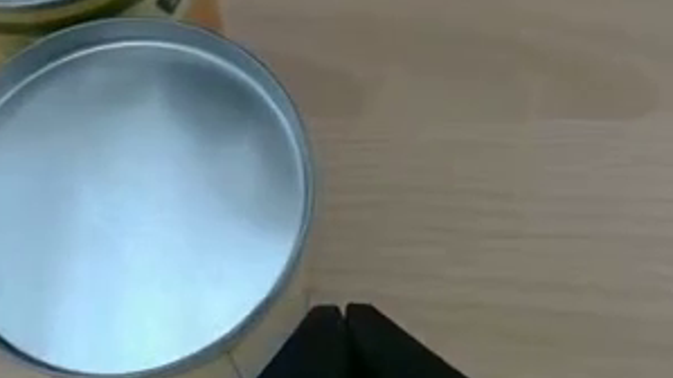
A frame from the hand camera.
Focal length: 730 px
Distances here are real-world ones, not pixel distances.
What distance separates the spot at pixel (345, 55) from the spot at pixel (626, 284)?
Answer:
~114 millimeters
How far is the spot at pixel (635, 327) from where the picture was taken?
Answer:
~221 millimeters
From the spot at pixel (635, 327), how far is the spot at pixel (590, 1)?
Answer:
~114 millimeters
Under 110 millimeters from the camera, the spot at pixel (590, 1)?
Answer:
no
What depth would a depth sensor at the camera report for the spot at pixel (626, 284)?
Answer:
~226 millimeters
Judging from the image, how far is the spot at pixel (658, 167) from the spot at pixel (449, 304)?
Answer:
~83 millimeters
For the spot at pixel (417, 349) and the spot at pixel (658, 167), which is farther from the camera?
Answer:
the spot at pixel (658, 167)
